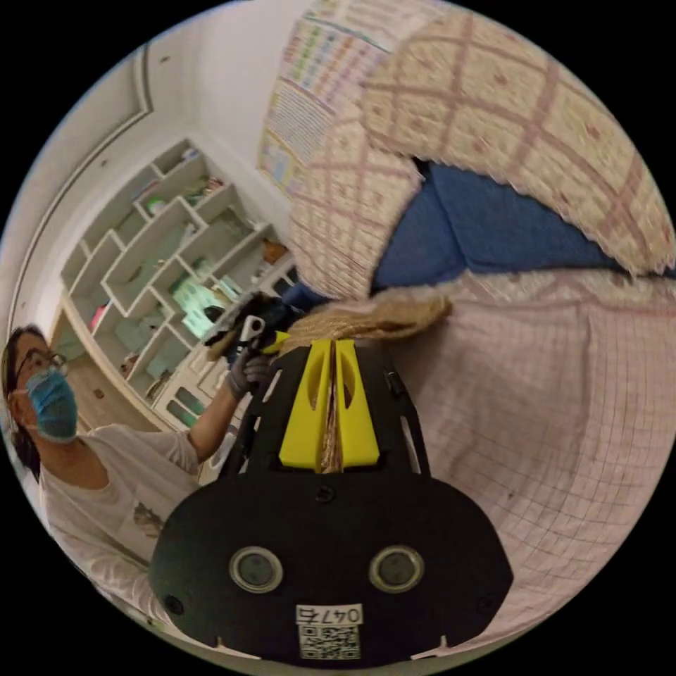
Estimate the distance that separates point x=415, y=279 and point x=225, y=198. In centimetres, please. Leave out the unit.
222.2
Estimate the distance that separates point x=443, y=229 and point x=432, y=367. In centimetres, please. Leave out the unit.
36.7
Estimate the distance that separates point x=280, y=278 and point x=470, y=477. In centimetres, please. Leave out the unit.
194.3
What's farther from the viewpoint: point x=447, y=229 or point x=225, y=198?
point x=225, y=198
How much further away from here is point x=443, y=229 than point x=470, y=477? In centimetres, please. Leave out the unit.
25.4
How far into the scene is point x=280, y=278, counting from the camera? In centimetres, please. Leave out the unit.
179.8
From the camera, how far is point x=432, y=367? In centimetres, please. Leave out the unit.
35.3
